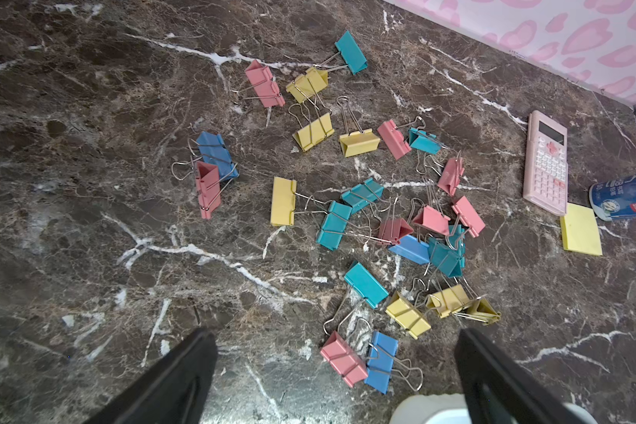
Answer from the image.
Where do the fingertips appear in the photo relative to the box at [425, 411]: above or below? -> above
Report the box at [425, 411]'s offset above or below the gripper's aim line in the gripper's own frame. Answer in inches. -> down: 9.3
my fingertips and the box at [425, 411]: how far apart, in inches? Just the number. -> 10.7
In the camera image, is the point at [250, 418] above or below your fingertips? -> below
